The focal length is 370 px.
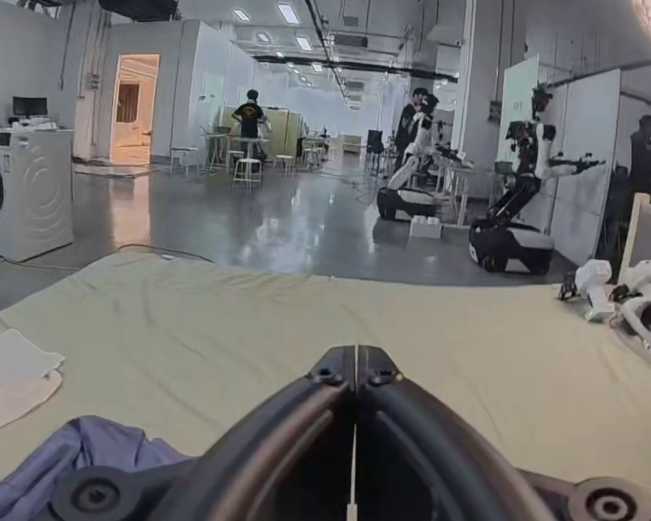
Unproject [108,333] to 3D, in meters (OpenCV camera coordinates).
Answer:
(-0.482, 0.179, 0.744)

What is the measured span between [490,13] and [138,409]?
6.951m

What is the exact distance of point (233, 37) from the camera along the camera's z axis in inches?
282.18

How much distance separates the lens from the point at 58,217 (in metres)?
2.187

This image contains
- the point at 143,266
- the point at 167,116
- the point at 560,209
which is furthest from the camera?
the point at 167,116

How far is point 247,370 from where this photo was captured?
2.326ft

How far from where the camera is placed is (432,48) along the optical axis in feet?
21.934

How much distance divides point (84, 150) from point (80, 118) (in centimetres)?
65.5

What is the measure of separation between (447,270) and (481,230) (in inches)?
17.01

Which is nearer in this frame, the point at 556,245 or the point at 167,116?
the point at 556,245

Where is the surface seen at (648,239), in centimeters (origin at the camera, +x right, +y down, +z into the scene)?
(118.7, -2.2, 102.8)

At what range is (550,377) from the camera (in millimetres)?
695

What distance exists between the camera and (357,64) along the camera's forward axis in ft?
22.428

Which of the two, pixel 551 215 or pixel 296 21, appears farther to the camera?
pixel 296 21

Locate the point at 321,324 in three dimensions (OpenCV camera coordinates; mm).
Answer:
(-11, 158, 911)

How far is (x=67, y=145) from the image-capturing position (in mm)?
2093

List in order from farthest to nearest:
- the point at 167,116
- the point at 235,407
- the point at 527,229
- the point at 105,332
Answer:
1. the point at 167,116
2. the point at 527,229
3. the point at 105,332
4. the point at 235,407

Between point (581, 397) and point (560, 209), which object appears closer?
point (581, 397)

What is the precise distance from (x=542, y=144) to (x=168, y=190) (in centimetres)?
453.6

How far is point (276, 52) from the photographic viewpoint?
23.499 ft

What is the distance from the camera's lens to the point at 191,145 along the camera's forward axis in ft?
21.963

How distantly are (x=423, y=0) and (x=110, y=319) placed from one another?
28.205 feet

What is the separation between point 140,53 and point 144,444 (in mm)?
7949
